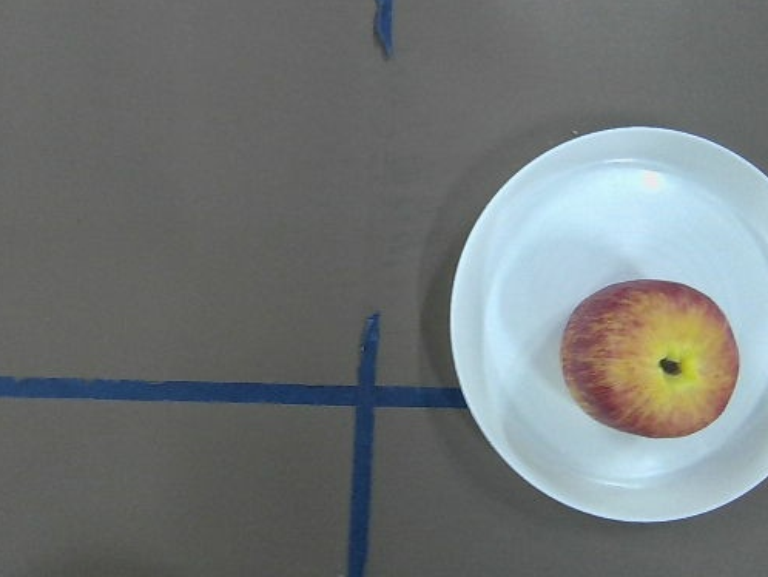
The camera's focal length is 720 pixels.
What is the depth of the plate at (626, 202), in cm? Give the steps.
True size ≈ 18.5 cm
Edges: (641, 128), (641, 520)
Size in pixels = 520 - 128 = 392 px
Distance from the camera = focal length × true size / size in pixels = 720 × 18.5 / 392 = 34.0 cm
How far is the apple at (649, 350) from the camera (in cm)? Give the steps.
True size ≈ 6.5 cm
Edges: (649, 280), (649, 435)
Size in pixels = 435 - 280 = 155 px
Distance from the camera = focal length × true size / size in pixels = 720 × 6.5 / 155 = 30.2 cm
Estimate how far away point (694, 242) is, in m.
0.353
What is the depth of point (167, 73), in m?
0.355
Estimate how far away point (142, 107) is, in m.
0.353
